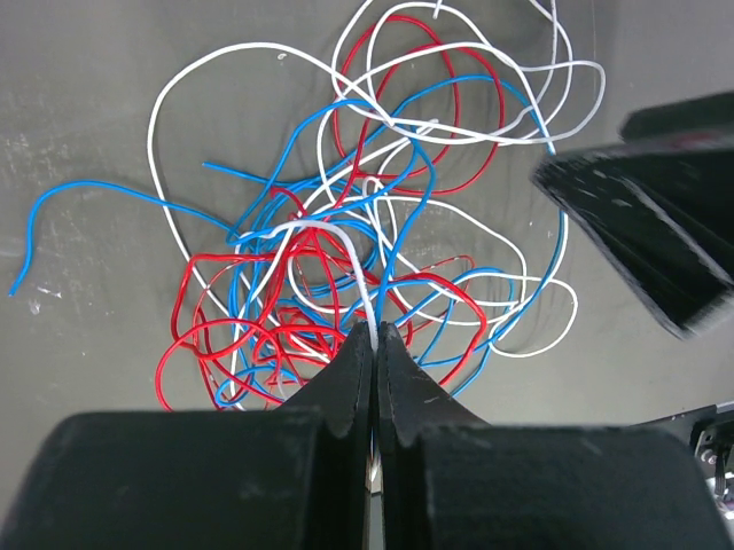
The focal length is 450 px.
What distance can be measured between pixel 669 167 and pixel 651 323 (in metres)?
0.244

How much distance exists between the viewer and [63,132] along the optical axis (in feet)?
0.621

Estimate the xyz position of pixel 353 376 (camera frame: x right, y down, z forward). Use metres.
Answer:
(-0.004, 0.022, 0.096)

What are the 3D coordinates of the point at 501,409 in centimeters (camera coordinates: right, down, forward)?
(9.5, 9.8, 32.8)

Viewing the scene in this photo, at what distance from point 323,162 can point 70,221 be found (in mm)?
120

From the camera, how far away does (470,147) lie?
0.243 meters

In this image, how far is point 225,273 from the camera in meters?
0.232

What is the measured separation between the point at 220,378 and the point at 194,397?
0.74 inches

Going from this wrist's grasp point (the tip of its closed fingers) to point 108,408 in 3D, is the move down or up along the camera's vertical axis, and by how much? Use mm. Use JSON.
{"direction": "down", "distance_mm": 53}

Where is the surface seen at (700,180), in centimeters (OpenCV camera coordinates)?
(9.7, -2.8, 13.1)

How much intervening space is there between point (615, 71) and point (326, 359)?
9.09 inches

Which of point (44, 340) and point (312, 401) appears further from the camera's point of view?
point (44, 340)

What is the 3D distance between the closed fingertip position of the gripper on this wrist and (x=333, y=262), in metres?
0.101

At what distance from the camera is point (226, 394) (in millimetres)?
259

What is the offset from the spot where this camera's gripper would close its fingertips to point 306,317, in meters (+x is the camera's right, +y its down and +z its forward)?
(-0.037, 0.004, 0.099)

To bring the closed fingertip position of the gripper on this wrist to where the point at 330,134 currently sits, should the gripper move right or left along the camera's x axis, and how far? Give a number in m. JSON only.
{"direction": "left", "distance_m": 0.022}

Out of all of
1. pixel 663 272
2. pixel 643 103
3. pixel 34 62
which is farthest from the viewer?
pixel 643 103

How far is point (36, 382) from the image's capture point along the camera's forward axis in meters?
0.226

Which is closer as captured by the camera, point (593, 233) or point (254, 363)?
point (593, 233)

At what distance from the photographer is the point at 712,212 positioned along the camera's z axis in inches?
5.15

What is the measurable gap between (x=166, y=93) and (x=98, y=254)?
83 millimetres

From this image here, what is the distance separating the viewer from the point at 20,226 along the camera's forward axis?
0.649 feet

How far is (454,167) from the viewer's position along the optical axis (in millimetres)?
245

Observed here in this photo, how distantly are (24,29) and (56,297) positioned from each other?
4.53 inches

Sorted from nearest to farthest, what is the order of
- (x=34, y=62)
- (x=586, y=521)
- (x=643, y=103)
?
(x=586, y=521)
(x=34, y=62)
(x=643, y=103)

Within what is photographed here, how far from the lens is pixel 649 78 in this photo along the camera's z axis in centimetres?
25.8

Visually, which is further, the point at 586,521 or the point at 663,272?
the point at 663,272
